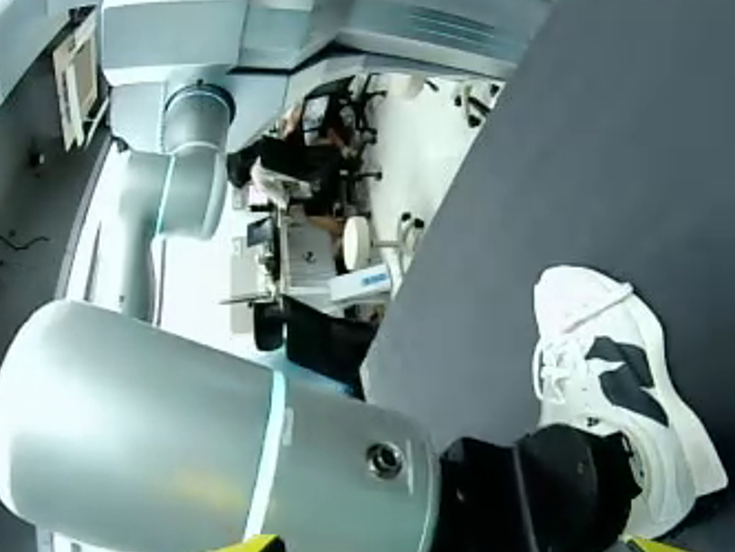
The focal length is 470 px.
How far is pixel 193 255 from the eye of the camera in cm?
417.9

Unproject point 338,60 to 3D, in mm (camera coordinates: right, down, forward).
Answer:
(-74, -442, 884)

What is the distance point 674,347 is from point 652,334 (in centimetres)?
2.5

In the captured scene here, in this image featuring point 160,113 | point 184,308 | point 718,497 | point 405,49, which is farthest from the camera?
point 184,308

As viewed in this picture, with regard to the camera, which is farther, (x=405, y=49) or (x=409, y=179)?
(x=409, y=179)

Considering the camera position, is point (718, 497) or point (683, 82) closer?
point (718, 497)

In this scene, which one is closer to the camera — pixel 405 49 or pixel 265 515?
pixel 265 515

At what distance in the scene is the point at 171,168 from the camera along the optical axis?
60.7 cm

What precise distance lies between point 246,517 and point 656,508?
0.297 metres

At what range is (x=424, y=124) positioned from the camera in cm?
286.7

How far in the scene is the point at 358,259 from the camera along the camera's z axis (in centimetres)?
279.9

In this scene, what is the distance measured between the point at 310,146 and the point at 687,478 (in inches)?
147.40

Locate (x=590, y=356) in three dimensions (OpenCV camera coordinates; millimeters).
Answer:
(189, 65, 360)

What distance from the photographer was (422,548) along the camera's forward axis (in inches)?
6.33

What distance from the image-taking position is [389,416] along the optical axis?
0.200 m

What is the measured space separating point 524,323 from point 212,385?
1.600 ft

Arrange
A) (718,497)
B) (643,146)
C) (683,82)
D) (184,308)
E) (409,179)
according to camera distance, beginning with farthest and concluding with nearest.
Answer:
(184,308) → (409,179) → (643,146) → (683,82) → (718,497)

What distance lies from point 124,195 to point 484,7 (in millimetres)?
711

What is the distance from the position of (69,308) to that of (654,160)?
0.461m

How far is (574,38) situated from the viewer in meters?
0.483

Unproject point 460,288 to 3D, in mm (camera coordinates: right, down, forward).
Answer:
(150, 19, 751)

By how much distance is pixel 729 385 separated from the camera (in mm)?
285

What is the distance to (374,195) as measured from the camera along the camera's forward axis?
381.3 centimetres
